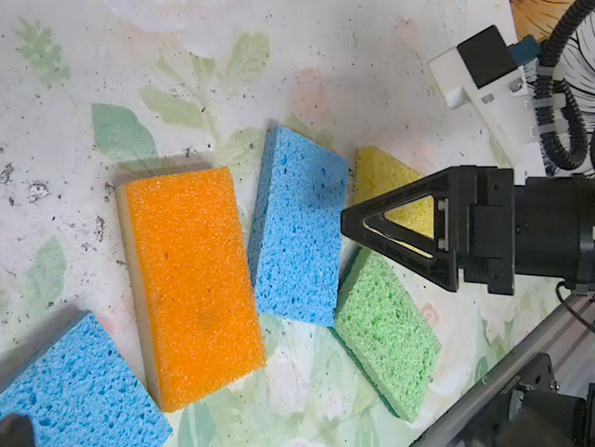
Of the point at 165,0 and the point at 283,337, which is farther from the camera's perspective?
the point at 283,337

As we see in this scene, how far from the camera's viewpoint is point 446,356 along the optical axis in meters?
0.48

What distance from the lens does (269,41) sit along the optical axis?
351 mm

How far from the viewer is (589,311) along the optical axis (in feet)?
2.47

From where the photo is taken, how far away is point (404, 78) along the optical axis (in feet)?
1.54

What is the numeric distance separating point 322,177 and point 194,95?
111mm

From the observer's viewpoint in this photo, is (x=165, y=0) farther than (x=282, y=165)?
No

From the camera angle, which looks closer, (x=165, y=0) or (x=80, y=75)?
(x=80, y=75)

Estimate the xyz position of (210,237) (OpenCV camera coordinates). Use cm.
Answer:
(-5.2, 0.6, 28.4)

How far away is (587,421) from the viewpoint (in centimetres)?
46.3

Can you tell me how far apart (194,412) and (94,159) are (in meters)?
0.15

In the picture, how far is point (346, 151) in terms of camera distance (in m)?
0.40

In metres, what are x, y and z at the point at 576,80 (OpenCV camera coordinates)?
(0.411, -0.201, 0.718)

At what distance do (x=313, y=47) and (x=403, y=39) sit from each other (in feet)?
0.45

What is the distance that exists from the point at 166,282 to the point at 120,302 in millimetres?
28

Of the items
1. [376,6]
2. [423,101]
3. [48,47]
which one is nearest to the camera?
[48,47]

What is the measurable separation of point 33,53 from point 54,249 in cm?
9.5

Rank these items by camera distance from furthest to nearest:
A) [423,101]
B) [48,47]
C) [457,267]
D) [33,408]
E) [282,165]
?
[423,101], [282,165], [457,267], [48,47], [33,408]

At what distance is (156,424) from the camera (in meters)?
0.26

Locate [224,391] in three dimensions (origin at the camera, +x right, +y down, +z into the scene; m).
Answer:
(-0.046, 0.094, 0.307)

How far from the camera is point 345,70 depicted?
1.343ft

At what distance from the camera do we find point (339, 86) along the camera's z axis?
0.40 meters

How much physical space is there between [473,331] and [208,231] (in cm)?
34.0
